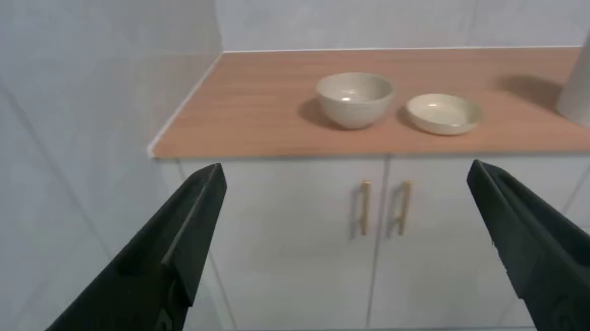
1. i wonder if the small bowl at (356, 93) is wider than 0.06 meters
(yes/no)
Yes
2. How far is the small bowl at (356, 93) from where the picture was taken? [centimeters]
65.0 centimeters
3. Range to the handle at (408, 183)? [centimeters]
62.5 centimeters
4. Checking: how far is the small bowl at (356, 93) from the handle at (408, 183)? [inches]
8.0 inches
